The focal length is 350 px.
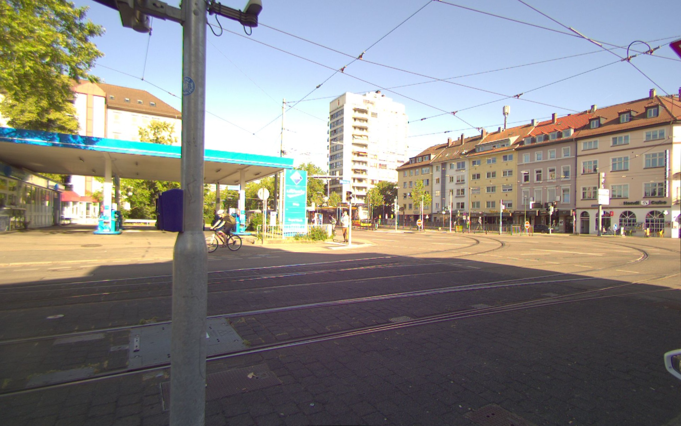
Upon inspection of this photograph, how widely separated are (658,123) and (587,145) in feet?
28.8

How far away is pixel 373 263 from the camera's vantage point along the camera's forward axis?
33.3 ft

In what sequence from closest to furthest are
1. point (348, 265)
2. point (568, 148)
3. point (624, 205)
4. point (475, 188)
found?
1. point (348, 265)
2. point (624, 205)
3. point (568, 148)
4. point (475, 188)

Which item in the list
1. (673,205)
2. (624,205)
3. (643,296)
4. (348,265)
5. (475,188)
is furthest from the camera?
(475,188)

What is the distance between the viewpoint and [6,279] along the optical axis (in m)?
7.11

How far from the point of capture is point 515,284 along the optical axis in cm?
726

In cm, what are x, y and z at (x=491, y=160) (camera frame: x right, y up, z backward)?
(2877, 1016, -6777)

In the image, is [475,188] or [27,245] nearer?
[27,245]

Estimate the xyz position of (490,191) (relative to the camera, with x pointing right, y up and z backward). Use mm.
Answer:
(28554, 4589, -67946)

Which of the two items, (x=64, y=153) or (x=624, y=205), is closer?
(x=64, y=153)

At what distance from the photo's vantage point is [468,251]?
571 inches

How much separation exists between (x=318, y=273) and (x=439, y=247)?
9.11m

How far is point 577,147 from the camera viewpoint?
54522mm

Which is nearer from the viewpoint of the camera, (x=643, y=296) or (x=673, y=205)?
(x=643, y=296)

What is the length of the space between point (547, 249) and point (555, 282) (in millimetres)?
9201

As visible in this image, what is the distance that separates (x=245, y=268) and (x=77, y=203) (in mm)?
49063

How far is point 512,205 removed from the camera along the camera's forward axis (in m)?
63.8

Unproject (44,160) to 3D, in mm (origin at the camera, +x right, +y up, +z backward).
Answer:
(-20784, 3673, -24286)

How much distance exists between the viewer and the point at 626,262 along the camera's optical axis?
11175 millimetres

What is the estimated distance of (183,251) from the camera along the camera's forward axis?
1377 centimetres

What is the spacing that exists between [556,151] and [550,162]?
1984 mm

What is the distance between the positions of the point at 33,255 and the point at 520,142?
67390mm

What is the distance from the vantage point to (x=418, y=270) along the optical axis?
880 centimetres
